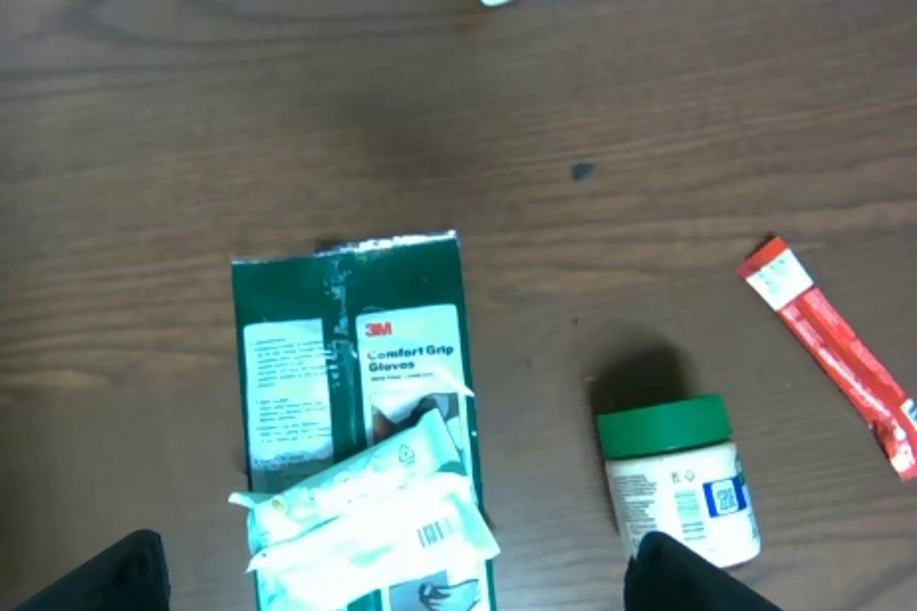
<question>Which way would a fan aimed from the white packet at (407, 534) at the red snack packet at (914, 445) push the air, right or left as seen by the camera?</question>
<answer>Right.</answer>
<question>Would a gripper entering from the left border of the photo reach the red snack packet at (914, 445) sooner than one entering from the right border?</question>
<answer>No.</answer>
